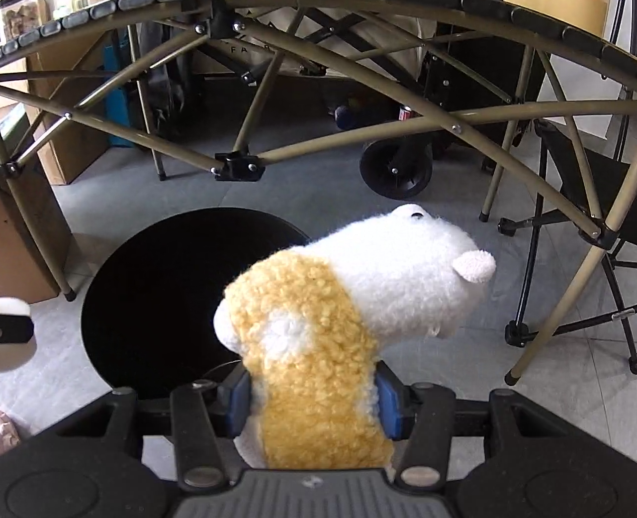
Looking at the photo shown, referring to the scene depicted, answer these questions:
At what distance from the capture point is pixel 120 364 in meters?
0.290

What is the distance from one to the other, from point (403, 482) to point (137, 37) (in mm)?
962

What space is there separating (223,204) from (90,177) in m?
0.494

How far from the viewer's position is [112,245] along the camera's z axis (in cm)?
72.7

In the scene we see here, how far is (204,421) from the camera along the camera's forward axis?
0.242 feet

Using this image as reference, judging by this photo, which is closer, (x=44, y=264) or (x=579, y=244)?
(x=44, y=264)

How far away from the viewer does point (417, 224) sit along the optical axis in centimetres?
14.1

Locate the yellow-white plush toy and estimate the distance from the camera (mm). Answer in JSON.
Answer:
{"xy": [336, 319], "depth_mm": 120}

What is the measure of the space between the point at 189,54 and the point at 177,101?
4.97 inches

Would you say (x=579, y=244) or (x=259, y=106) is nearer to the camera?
(x=259, y=106)

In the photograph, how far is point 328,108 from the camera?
118.5cm

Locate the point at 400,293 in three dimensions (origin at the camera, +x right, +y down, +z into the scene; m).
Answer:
(0.028, 0.012, 0.125)

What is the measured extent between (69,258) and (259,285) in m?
0.785

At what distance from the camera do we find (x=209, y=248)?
0.380 m

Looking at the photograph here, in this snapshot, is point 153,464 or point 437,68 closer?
point 153,464

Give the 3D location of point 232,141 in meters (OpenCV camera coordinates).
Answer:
(-0.258, -0.356, 1.059)

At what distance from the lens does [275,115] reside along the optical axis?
120.0 cm

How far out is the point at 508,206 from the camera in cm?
86.2
